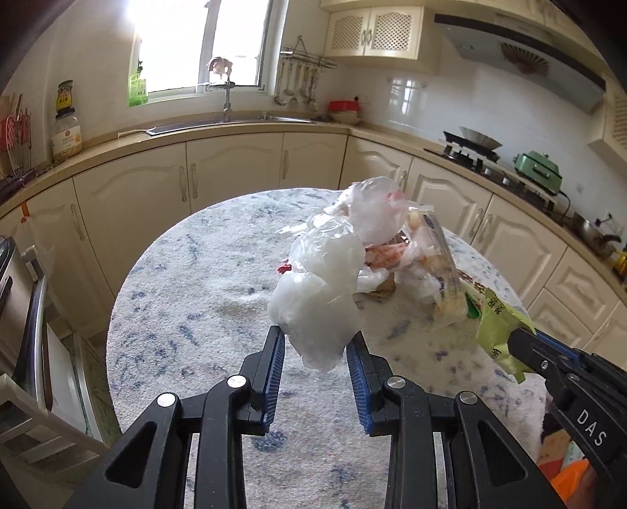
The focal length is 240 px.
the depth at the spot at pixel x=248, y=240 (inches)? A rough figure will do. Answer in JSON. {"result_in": 12}
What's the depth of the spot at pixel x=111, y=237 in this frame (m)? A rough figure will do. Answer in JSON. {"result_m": 0.61}
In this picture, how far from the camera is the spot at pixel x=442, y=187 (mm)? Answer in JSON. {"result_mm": 874}
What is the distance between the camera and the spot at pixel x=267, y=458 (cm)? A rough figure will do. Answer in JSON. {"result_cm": 12}
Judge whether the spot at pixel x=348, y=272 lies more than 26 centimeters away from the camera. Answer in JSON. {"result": false}
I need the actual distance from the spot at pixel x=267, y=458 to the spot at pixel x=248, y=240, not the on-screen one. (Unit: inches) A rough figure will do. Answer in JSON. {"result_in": 10}
